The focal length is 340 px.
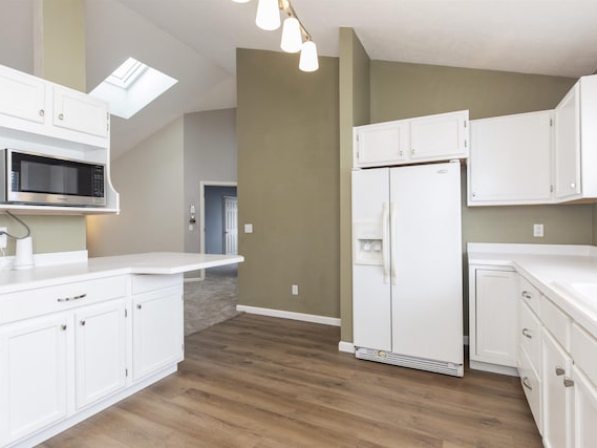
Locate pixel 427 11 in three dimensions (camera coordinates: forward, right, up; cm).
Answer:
(246, 95, 156)

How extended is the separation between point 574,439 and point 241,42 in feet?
15.3

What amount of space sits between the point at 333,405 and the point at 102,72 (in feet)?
15.3

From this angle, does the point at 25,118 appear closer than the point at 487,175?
Yes

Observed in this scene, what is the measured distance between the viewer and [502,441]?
1819 millimetres

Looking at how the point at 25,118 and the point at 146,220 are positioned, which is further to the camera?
the point at 146,220

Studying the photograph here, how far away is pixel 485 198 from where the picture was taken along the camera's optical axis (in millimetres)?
2813

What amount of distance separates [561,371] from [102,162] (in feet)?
10.0

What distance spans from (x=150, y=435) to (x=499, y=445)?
1.92 m

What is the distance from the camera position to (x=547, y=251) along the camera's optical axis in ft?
9.26

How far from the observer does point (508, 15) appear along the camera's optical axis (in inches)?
88.4

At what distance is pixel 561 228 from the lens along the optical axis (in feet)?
9.20

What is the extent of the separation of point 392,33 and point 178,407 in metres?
3.35

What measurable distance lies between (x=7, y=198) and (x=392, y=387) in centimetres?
273

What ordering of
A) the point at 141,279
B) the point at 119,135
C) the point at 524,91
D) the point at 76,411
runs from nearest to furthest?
the point at 76,411 → the point at 141,279 → the point at 524,91 → the point at 119,135

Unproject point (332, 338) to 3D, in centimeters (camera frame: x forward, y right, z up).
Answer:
(351, 35, -119)

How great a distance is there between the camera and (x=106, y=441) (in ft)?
6.20

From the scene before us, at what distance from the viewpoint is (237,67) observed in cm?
459

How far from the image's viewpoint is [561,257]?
266 cm

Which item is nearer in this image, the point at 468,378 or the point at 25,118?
the point at 25,118

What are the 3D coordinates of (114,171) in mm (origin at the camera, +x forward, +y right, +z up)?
(6991, -3745, 1071)

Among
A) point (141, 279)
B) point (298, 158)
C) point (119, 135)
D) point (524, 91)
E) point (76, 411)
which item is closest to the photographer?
point (76, 411)

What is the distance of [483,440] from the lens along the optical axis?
6.02 feet
